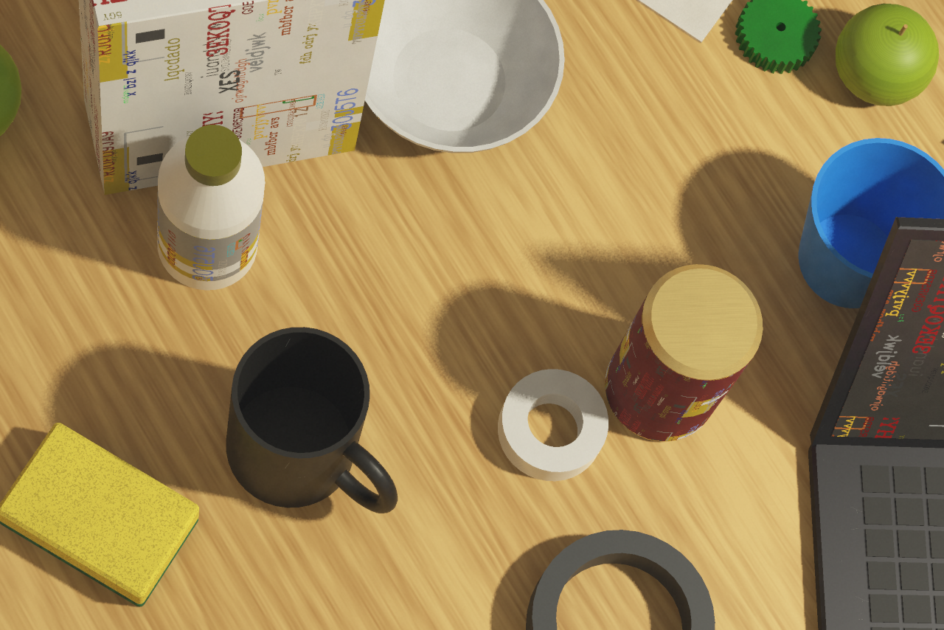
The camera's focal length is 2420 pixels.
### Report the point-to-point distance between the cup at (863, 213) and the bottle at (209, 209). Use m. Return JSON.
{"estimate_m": 0.41}

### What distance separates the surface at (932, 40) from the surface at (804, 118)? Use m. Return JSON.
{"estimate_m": 0.09}

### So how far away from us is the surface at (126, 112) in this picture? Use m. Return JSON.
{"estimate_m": 1.31}

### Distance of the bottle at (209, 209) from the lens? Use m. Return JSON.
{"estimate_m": 1.30}

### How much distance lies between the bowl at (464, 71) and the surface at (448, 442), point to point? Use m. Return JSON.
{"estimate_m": 0.23}

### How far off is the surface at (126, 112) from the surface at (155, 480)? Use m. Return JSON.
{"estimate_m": 0.20}

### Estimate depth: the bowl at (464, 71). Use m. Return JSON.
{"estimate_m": 1.46}

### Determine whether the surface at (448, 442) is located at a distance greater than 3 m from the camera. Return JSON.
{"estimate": false}

